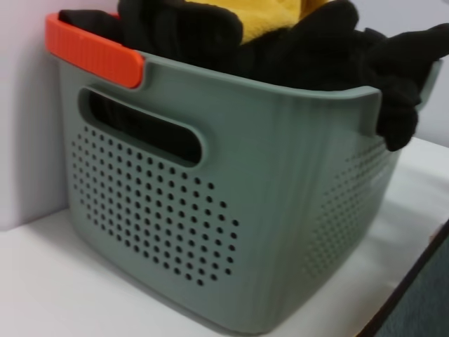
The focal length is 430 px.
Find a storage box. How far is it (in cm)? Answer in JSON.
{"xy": [231, 210], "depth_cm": 26.6}
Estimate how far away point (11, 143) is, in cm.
36.2
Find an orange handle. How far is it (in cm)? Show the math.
Position in the image: (90, 52)
Edge pixels: (84, 70), (100, 36)
Size in pixels = √((100 − 84)² + (70 − 36)²) = 38 px
True size ≈ 2.6 cm
Distance from the camera = focal length × true size ÷ size in pixels = 430 × 2.6 ÷ 38 = 29.4 cm
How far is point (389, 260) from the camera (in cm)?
44.8
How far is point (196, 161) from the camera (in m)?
0.278
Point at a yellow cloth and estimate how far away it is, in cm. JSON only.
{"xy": [271, 18], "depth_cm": 29.7}
